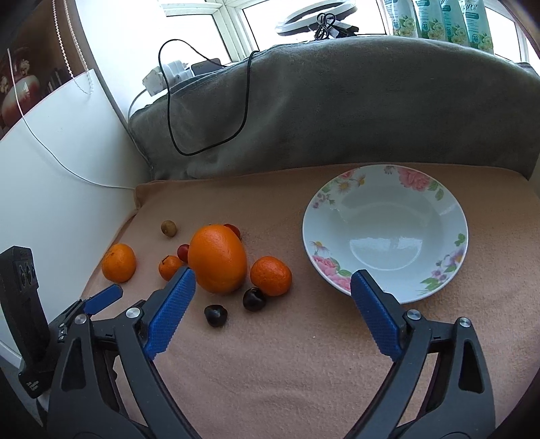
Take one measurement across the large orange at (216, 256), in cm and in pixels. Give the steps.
True size ≈ 7.4 cm
Edges: (202, 227), (233, 290)
Size in the image = sqrt((233 - 202)^2 + (290 - 227)^2) = 70 px
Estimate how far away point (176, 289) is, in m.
0.086
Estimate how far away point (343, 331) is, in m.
0.153
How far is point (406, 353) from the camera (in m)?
0.045
